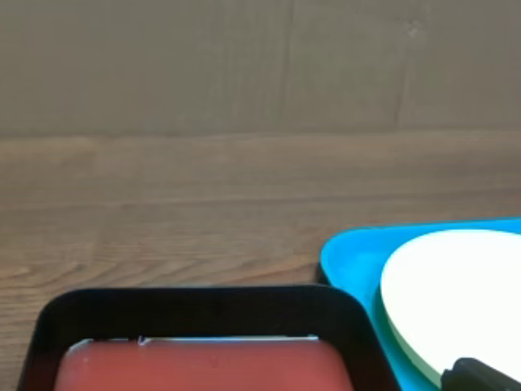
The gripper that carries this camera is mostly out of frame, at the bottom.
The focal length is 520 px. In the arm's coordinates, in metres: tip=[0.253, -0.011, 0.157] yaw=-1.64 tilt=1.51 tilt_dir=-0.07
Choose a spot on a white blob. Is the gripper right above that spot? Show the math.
White blob: at (499, 298)
Where the gripper would land: below the image
Offset right in the image ≈ 0.217 m
Offset up in the image ≈ 0.209 m
Image right, in the arm's axes = (cos(yaw), sin(yaw)) = (cos(-1.64), sin(-1.64)) = (-0.069, -0.998)
Image up, in the arm's axes = (-sin(yaw), cos(yaw)) = (0.998, -0.069)
Move = offset right × image right + offset up × image up = 0.217 × (-0.069, -0.998) + 0.209 × (0.998, -0.069) = (0.194, -0.231) m
Target = tip + move = (0.253, -0.011) + (0.194, -0.231) = (0.447, -0.242) m
Length of the move = √(0.194² + (-0.231)²) = 0.302 m
Lined up (within 0.02 m)? 0.302 ≥ 0.02, so no
